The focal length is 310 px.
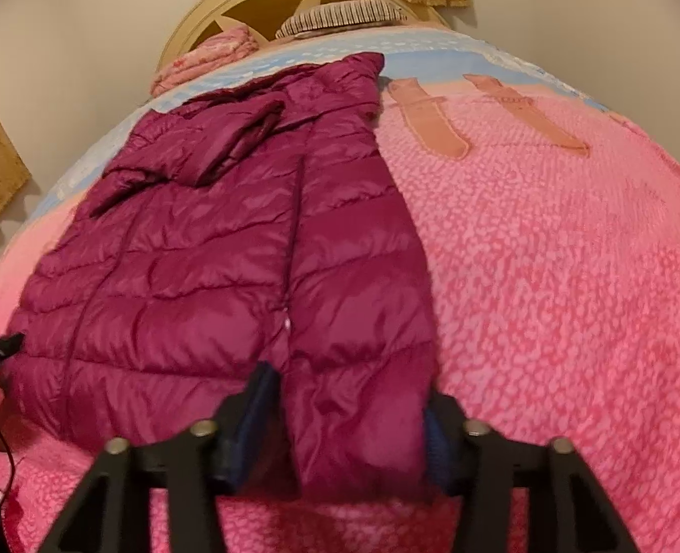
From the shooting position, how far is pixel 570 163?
6.75 inches

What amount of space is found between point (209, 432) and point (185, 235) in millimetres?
138

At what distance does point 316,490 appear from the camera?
8.1 centimetres

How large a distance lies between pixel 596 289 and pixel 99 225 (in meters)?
0.369

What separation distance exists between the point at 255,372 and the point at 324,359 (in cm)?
2.4

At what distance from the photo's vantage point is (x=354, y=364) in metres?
0.099

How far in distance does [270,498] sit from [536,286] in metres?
0.141

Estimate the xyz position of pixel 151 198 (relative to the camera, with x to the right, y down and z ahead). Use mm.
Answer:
(-161, -69, 220)

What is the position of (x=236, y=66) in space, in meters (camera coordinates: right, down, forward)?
(-0.384, -0.799, 0.908)

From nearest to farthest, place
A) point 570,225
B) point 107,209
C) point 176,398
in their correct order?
point 176,398, point 570,225, point 107,209

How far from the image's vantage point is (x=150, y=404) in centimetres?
10.8

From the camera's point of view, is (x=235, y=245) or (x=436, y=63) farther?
(x=436, y=63)

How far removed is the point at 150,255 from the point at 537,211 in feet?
0.777

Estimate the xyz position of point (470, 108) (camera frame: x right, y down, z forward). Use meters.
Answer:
(0.129, -0.169, 0.251)

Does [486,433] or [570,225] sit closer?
[486,433]

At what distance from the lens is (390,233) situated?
125mm

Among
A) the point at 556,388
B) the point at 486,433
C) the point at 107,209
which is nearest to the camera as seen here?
the point at 486,433

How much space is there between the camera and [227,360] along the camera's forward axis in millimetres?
112

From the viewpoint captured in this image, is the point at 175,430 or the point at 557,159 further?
the point at 557,159

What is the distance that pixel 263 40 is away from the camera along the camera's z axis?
139.2cm

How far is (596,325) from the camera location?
0.096m

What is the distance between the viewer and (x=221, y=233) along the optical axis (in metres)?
0.163

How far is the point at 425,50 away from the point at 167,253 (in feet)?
2.091
